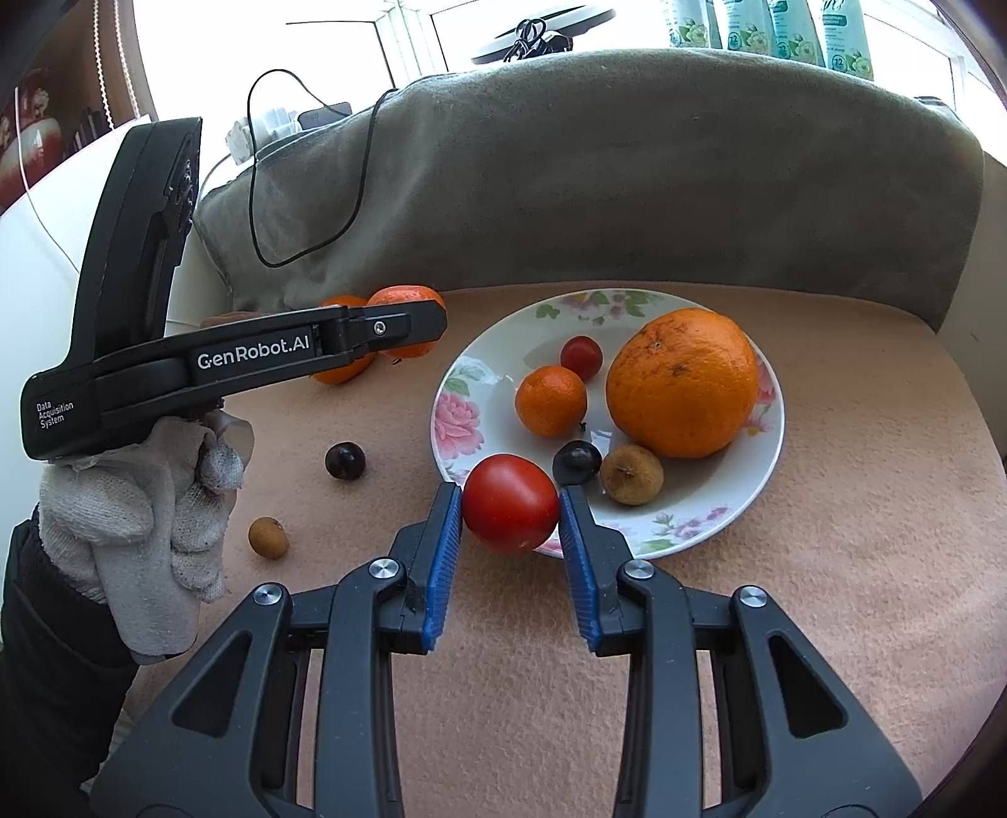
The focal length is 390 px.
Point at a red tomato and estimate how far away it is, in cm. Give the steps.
Location: (508, 498)
Opposite edges: (467, 476), (552, 532)
Size in the image = √((552 − 467)² + (532 − 476)²) = 102 px
Real size ≈ 3.1 cm
Distance from the camera = focal length × real size ÷ size in the image = 390 × 3.1 ÷ 102 = 11.9 cm
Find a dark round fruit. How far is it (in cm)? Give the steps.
Location: (578, 461)
Opposite edges: (553, 464), (602, 460)
Size in the image = √((602 − 553)² + (464 − 460)²) = 49 px
Real size ≈ 2.2 cm
Distance from the camera = focal length × real size ÷ size in the image = 390 × 2.2 ÷ 49 = 17.5 cm
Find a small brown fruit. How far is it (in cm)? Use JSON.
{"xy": [630, 476], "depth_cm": 15.0}
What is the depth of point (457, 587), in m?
0.159
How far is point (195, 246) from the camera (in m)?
0.382
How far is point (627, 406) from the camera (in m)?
0.163
